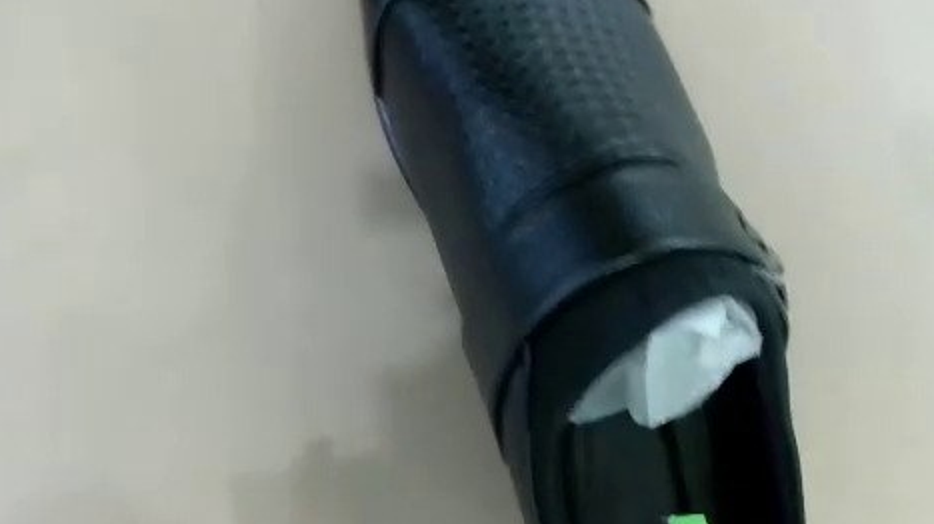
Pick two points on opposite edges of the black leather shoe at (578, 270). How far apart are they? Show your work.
Real size ≈ 6.7 cm
Opposite edges: (460, 312), (740, 215)
Apparent size = √((740 - 460)² + (312 - 215)²) = 296 px
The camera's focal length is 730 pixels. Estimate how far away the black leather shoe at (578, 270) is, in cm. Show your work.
Depth = focal length × real size / apparent size = 730 × 6.7 / 296 = 16.5 cm
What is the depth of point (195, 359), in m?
0.22
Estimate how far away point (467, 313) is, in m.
0.17
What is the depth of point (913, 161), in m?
0.23
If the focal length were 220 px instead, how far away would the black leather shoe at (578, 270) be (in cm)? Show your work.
Depth = focal length × real size / apparent size = 220 × 6.7 / 296 = 5.0 cm
